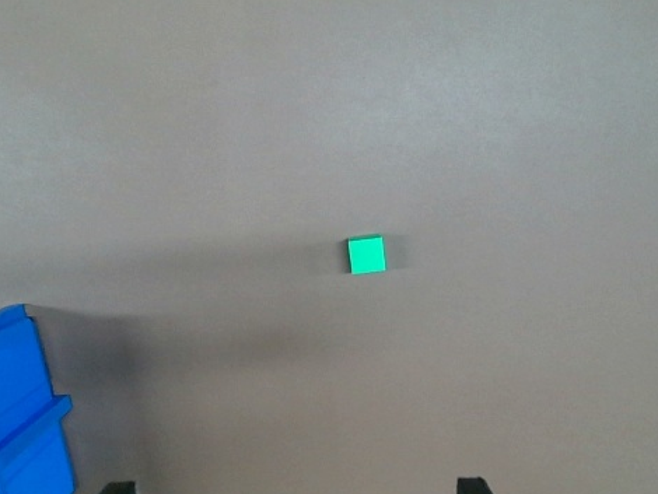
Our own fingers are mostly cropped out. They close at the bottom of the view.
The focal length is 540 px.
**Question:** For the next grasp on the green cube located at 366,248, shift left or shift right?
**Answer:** To reach the green cube located at 366,248, the hand has to go right.

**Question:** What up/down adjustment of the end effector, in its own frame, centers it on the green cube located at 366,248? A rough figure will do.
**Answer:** In the tool frame, the vertical correction needed to align with the green cube located at 366,248 is 6 centimeters up.

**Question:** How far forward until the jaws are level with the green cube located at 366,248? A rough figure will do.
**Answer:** Counting only the direction the gripper points, the green cube located at 366,248 is ahead of the jaw tips by 40 centimeters.

